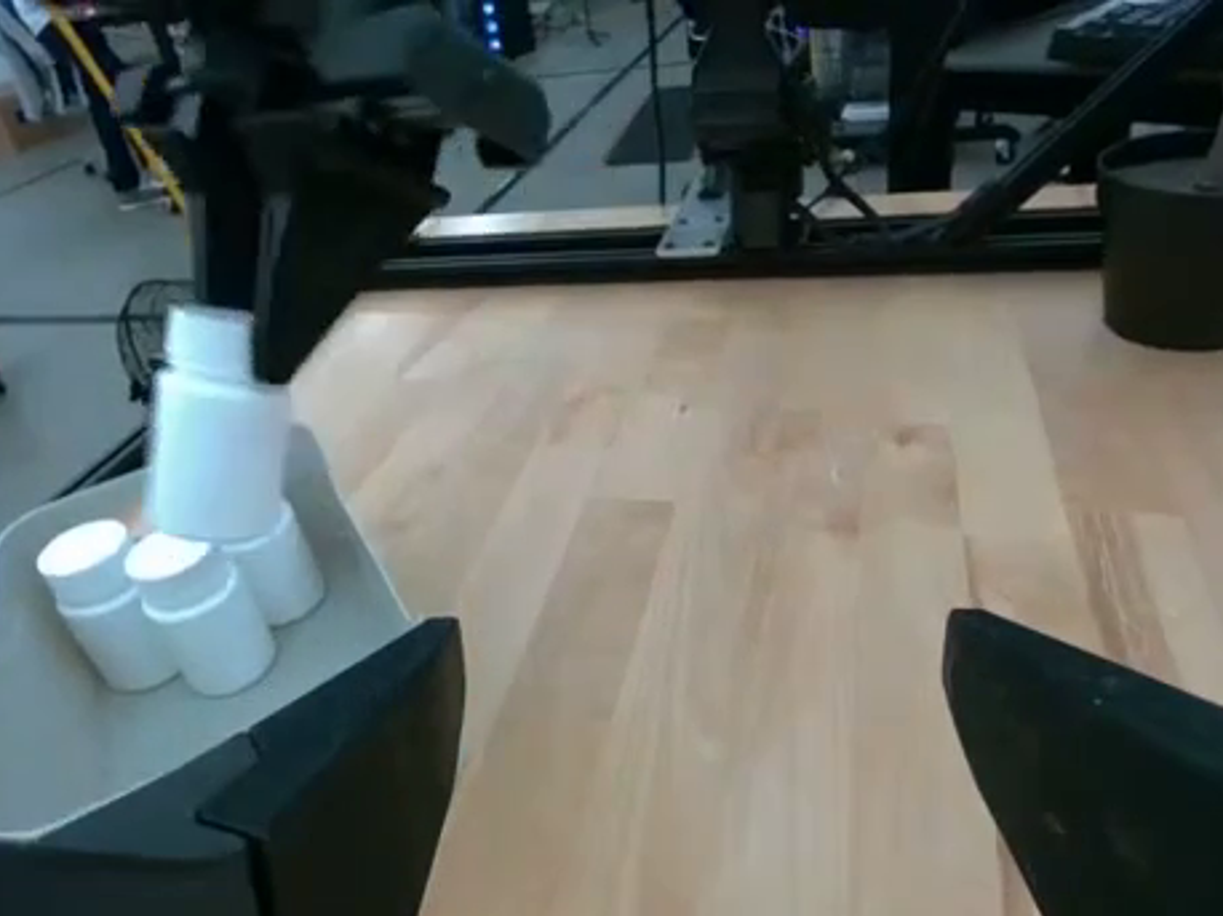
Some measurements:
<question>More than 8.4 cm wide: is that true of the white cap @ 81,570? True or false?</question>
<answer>false</answer>
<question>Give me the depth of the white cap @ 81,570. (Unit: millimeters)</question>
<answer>It's roughly 351 mm from the lens.</answer>
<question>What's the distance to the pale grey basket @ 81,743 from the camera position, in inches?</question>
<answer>13.9 in or so.</answer>
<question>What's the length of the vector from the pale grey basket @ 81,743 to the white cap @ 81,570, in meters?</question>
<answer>Best guess: 0.072 m.</answer>
